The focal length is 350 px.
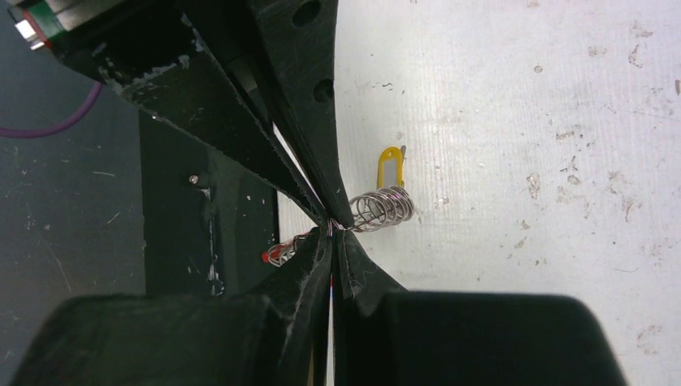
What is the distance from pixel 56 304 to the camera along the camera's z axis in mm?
350

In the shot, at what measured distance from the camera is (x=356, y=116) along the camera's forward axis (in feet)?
1.048

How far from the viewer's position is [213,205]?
1.091ft

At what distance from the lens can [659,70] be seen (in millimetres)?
287

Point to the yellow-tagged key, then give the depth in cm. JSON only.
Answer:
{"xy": [389, 167], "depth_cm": 31.3}

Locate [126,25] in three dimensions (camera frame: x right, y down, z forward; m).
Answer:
(-0.042, -0.033, 0.068)

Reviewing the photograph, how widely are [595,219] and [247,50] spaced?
1.027 feet

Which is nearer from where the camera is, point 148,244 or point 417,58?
point 417,58

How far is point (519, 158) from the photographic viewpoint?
0.299 meters

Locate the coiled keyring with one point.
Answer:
(385,207)

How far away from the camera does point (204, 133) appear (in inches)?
3.82

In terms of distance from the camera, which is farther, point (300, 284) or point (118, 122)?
point (118, 122)

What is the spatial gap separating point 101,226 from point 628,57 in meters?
0.509

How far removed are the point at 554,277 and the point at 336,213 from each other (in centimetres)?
23.6

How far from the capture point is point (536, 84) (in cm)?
30.0

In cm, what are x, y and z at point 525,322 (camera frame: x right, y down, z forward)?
(1.8, 1.2, 3.2)

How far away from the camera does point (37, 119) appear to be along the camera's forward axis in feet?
1.193

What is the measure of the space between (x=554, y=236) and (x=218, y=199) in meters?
0.300

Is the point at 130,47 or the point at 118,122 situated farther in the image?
the point at 118,122
